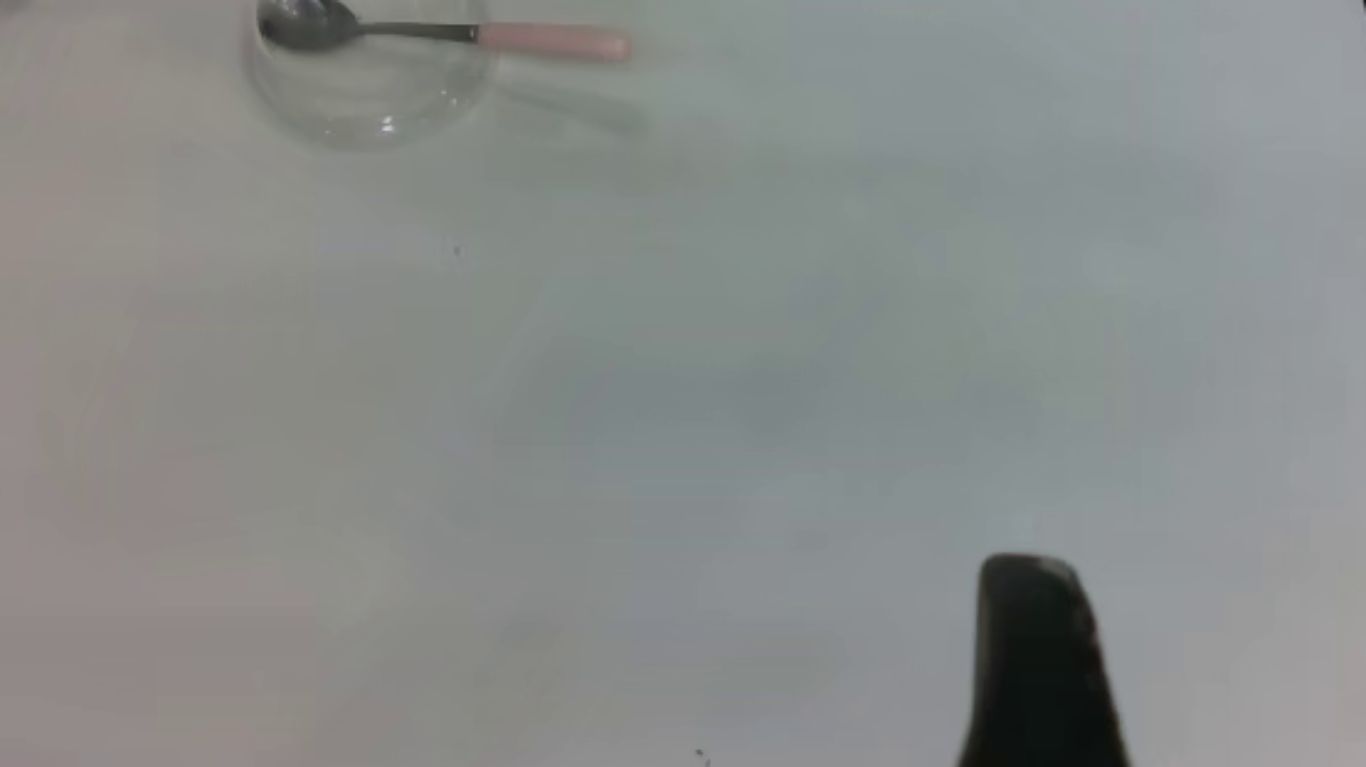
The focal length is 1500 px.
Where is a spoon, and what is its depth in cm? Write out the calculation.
Position in the image: (304, 20)
Opposite edges: (257, 18), (612, 30)
Span in pixels = √((612 − 257)² + (30 − 18)²) = 355 px
Actual span ≈ 12.9 cm
Depth = focal length × actual span ÷ span in pixels = 1500 × 12.9 ÷ 355 = 54.5 cm
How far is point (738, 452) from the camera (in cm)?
48.2
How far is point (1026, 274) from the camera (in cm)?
51.9
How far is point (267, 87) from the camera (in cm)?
53.7
